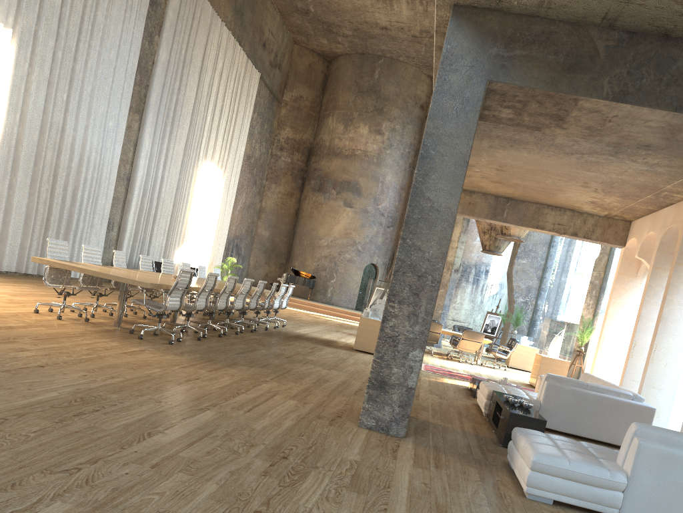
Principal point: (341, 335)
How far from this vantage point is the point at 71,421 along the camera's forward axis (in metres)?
3.80

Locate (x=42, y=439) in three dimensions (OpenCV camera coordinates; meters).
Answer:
(-1.72, 0.60, 3.38)

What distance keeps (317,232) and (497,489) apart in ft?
76.8

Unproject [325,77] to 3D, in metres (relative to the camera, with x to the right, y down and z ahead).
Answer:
(-0.75, -12.37, 28.06)

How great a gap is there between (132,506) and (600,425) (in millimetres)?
6260

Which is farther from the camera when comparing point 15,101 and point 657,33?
point 15,101

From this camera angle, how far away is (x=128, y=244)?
1618 centimetres

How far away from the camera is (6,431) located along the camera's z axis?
3.39 meters

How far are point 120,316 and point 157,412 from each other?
4.29 meters

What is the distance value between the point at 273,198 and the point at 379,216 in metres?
5.08

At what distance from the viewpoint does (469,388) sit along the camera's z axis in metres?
9.79

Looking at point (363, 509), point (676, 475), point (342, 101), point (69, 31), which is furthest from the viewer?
point (342, 101)

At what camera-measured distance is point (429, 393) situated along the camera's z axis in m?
8.50

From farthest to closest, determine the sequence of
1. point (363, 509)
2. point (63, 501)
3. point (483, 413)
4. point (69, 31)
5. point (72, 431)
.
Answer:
point (69, 31)
point (483, 413)
point (72, 431)
point (363, 509)
point (63, 501)

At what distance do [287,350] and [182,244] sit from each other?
11.1 m

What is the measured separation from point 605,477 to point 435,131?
3185mm

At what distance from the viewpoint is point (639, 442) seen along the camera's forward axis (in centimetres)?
420

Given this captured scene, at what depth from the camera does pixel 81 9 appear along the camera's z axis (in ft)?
40.0

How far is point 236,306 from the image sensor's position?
10.6 metres

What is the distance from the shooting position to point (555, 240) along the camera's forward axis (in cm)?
2679

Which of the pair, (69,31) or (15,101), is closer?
(15,101)

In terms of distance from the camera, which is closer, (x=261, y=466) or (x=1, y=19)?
(x=261, y=466)

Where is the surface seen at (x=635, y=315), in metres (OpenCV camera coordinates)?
(12.09, -0.83, 24.07)
